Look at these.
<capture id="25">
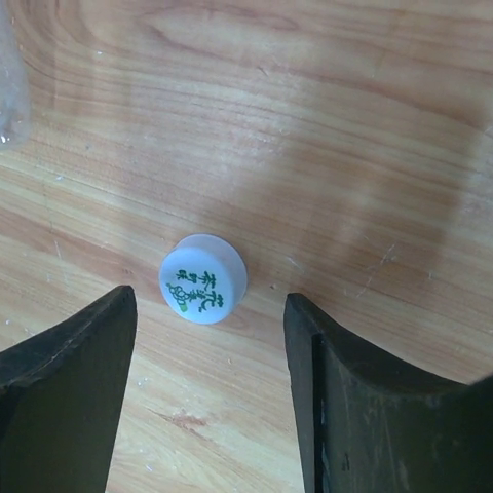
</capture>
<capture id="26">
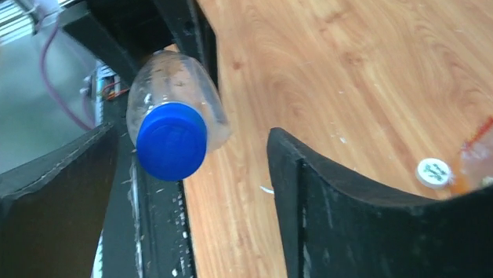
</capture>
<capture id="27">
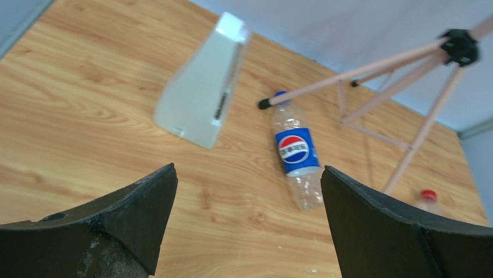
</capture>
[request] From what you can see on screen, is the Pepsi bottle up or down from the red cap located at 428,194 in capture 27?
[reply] Up.
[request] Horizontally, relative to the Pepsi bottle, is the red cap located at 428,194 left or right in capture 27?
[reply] Right.
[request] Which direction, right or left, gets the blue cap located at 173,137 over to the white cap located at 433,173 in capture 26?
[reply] Right.
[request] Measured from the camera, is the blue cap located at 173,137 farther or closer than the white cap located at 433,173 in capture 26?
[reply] Closer.
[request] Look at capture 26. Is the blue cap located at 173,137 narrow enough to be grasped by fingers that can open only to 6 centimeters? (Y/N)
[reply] Y.
